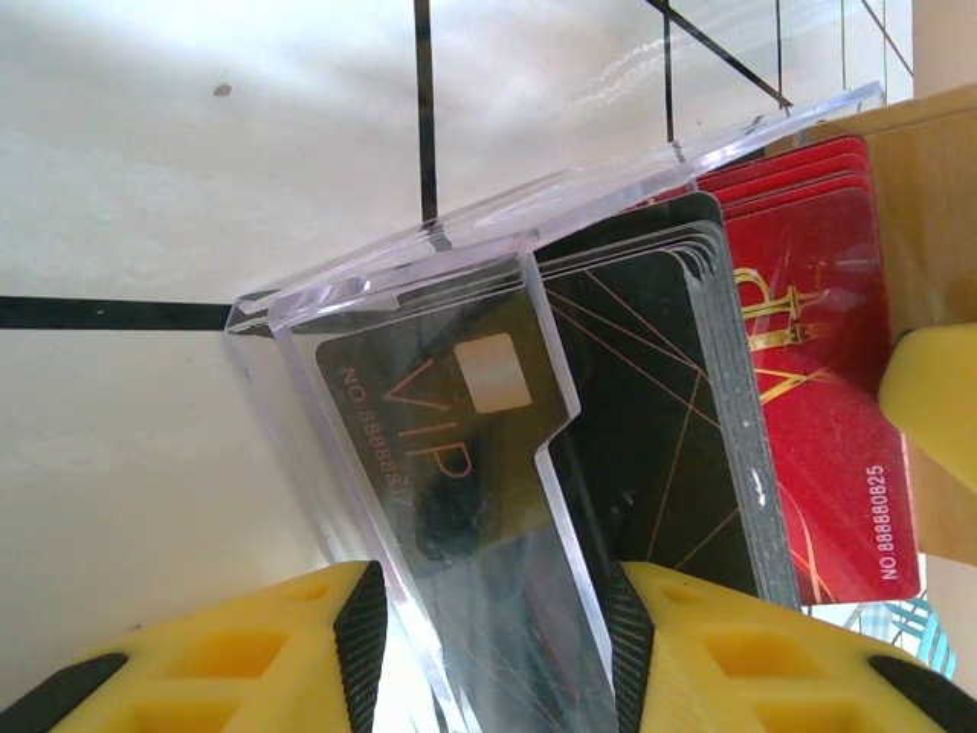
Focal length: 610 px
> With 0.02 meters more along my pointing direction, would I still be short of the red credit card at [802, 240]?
Yes.
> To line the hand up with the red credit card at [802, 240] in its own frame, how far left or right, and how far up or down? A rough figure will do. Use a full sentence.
The sideways and vertical offset from the gripper's axis to the red credit card at [802, 240] is 5 centimeters right and 5 centimeters up.
